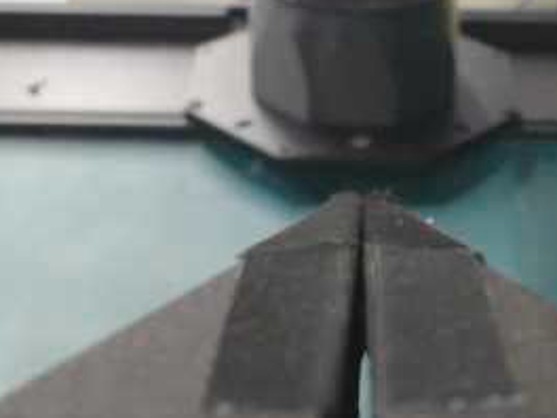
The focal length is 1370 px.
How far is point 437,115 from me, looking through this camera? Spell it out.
seventy-five centimetres
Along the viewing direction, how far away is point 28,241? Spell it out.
sixty-nine centimetres
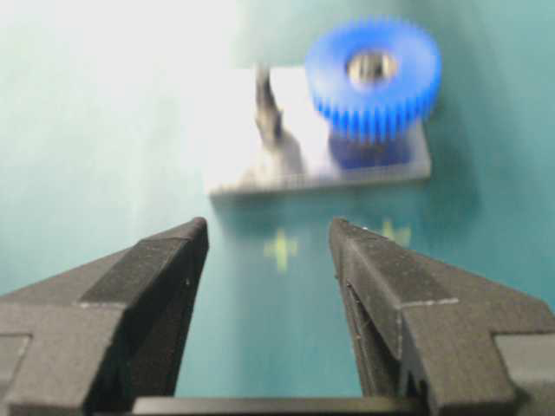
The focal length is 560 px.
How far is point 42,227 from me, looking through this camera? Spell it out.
thirty-nine centimetres
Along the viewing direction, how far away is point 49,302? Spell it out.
nine centimetres
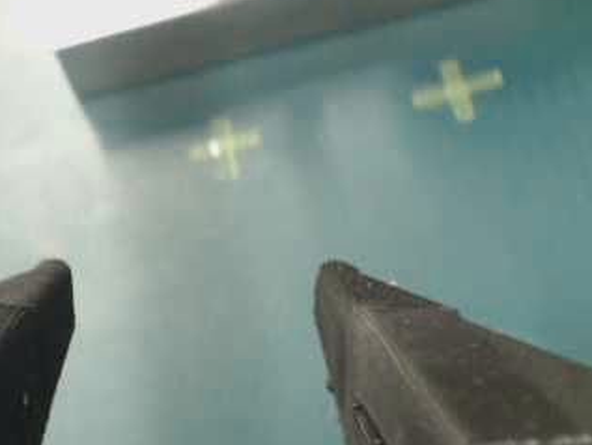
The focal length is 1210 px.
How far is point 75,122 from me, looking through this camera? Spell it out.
thirty-eight centimetres
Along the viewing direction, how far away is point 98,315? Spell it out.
thirty-four centimetres
